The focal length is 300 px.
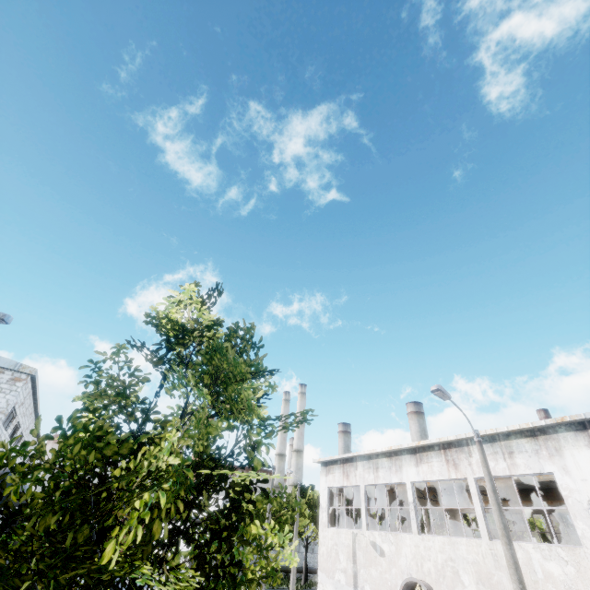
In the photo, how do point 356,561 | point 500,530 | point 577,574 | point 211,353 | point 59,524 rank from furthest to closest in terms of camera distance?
point 356,561, point 577,574, point 500,530, point 211,353, point 59,524

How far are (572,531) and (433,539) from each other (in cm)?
2446

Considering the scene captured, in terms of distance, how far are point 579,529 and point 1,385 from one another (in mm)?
29273

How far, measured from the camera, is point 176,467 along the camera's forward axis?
11.2ft

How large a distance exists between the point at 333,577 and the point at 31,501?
25.5 metres

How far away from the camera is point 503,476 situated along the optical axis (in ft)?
49.3

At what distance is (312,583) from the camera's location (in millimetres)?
36406

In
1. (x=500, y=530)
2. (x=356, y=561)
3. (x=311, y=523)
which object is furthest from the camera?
(x=311, y=523)

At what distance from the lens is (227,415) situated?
4633mm

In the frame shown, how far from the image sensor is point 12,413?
745 inches

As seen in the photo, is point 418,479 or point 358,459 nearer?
point 418,479

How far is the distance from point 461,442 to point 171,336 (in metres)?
17.9

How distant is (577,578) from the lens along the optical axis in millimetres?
11633

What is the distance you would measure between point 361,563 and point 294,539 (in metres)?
10.9

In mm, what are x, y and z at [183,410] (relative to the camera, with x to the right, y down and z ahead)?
(-2070, 2155, 5496)

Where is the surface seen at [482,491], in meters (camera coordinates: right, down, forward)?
(19.51, 20.46, 30.67)

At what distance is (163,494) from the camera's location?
9.61 feet

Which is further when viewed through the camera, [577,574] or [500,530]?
[577,574]

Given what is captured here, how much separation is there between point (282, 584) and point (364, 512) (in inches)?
924

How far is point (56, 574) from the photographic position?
3068mm

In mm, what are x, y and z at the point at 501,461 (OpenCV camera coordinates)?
(10671, 8580, 15211)

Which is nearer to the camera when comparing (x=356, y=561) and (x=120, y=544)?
(x=120, y=544)

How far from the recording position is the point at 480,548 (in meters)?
14.5
